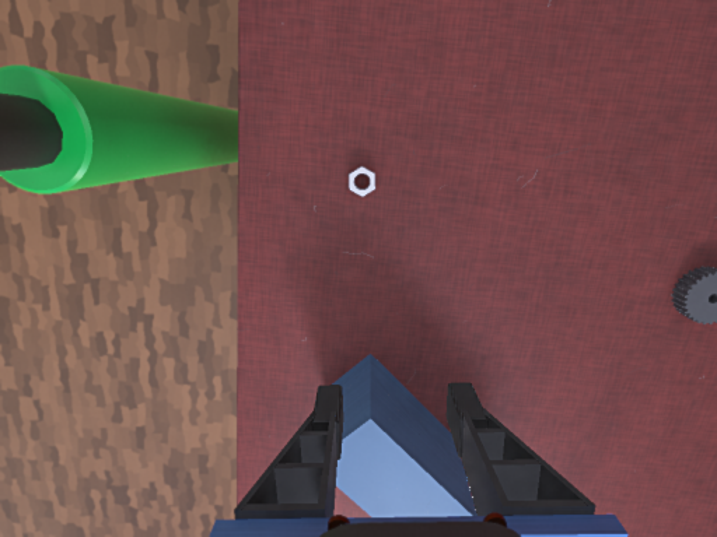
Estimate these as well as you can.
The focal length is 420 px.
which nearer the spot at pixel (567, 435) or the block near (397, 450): the block near (397, 450)
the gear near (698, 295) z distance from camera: 13.0 in
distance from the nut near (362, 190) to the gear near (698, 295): 11.0 in
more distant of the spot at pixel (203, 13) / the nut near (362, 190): the spot at pixel (203, 13)
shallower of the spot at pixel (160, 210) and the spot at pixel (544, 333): the spot at pixel (544, 333)
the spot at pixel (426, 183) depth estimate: 12.8 in
